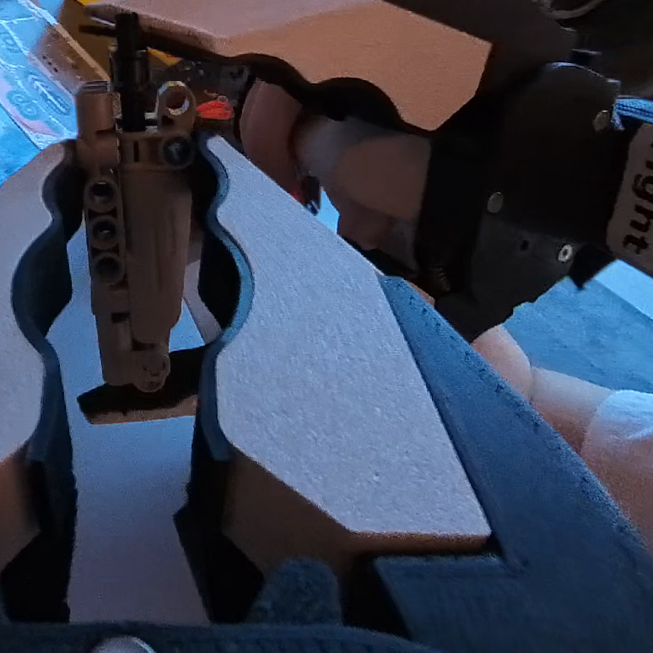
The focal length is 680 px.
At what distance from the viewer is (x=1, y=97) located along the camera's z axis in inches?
18.03

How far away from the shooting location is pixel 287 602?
64 millimetres

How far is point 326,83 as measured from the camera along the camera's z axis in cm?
14.7

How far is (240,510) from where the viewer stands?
76mm

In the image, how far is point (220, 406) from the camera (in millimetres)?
78

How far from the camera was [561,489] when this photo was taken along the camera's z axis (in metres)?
0.08

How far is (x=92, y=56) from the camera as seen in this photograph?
21.85 inches

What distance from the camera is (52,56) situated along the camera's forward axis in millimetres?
519
